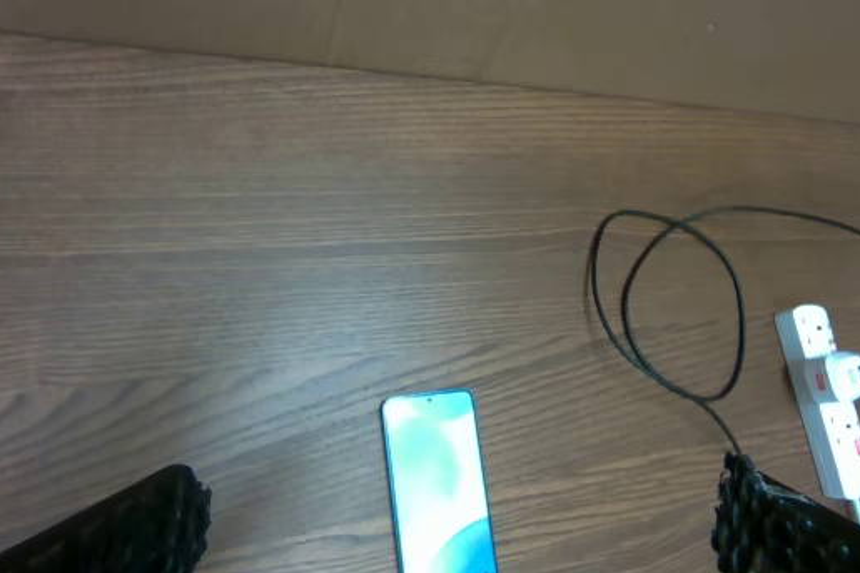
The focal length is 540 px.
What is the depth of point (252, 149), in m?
0.432
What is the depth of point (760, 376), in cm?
58.6
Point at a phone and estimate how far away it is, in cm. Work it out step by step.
Position in the image: (445, 540)
Opposite edges: (393, 503), (484, 491)
Apparent span = √((484 − 393)² + (503 − 491)²) = 92 px
True span ≈ 7.2 cm
Distance = focal length × true span ÷ apparent span = 540 × 7.2 ÷ 92 = 42.3 cm
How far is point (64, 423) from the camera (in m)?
0.343
